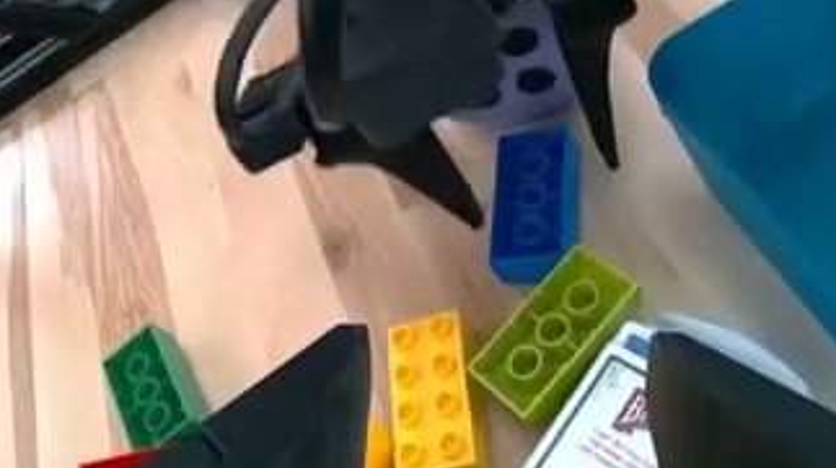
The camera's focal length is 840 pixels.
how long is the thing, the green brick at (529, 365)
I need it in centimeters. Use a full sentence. The overall length of the green brick at (529, 365) works out to 6.5 cm.
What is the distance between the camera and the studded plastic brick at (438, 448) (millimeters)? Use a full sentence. The studded plastic brick at (438, 448) appears at a camera distance of 304 mm.
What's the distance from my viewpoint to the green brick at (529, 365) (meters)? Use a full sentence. The green brick at (529, 365) appears at a camera distance of 0.316 m.
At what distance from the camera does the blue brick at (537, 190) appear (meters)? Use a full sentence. The range from the camera to the blue brick at (537, 190) is 0.351 m.
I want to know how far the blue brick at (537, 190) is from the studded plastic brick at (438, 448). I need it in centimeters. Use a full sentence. As the crow flies, the blue brick at (537, 190) to the studded plastic brick at (438, 448) is 11.4 cm.
